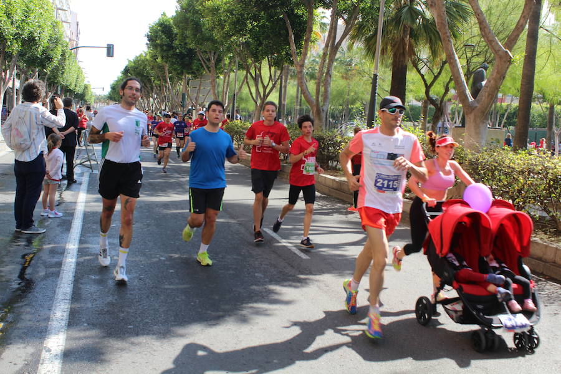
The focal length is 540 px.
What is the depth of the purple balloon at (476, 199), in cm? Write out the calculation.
Edge pixels: (463, 191), (492, 201)
True size ≈ 25.1 cm
Size in the image = √((492 − 463)² + (201 − 191)²) = 31 px
Distance from the camera = focal length × true size / size in the image = 540 × 25.1 / 31 = 437.2 cm
